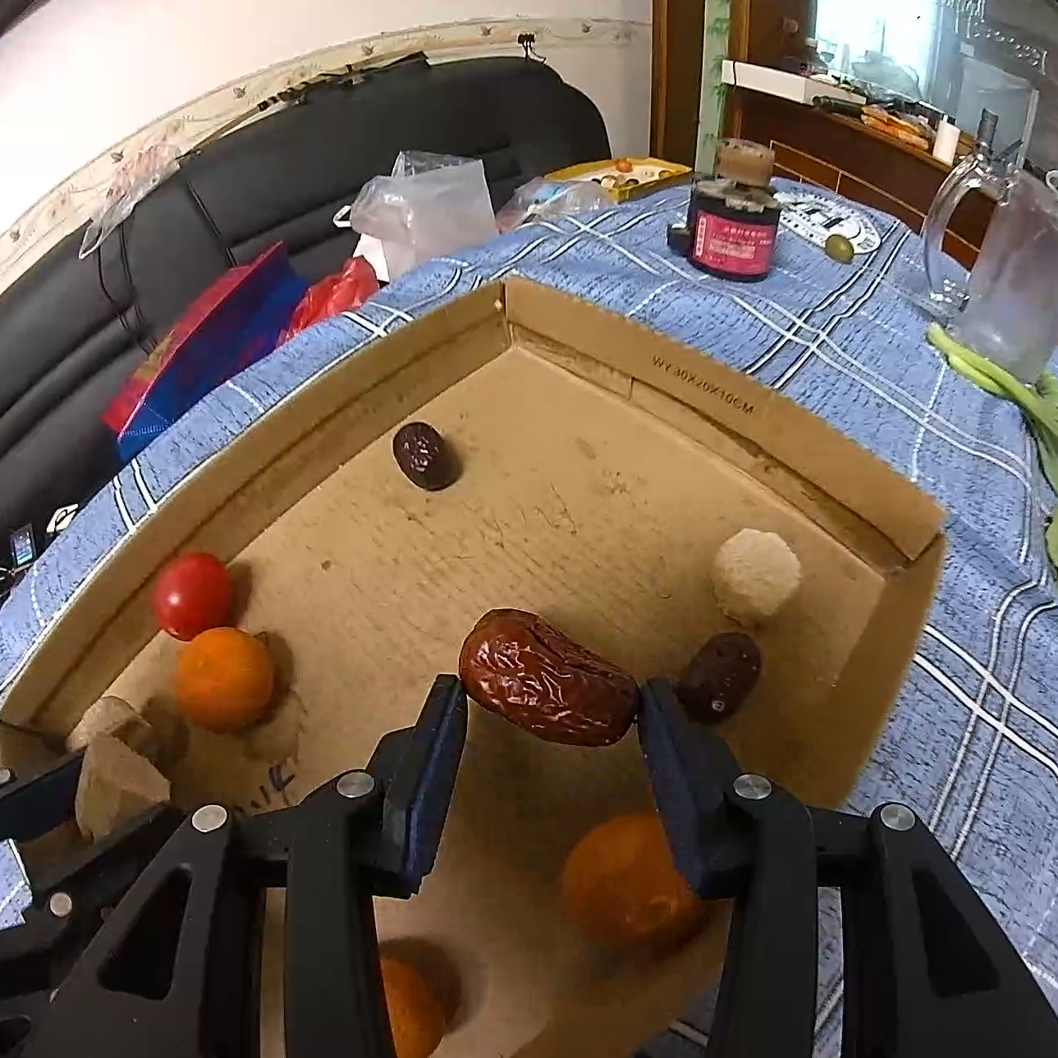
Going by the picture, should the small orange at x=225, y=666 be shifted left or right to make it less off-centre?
right
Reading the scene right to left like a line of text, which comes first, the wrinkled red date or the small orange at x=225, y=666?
the wrinkled red date
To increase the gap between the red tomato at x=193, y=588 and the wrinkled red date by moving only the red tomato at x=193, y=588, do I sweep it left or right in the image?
left
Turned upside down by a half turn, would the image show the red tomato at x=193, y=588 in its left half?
no
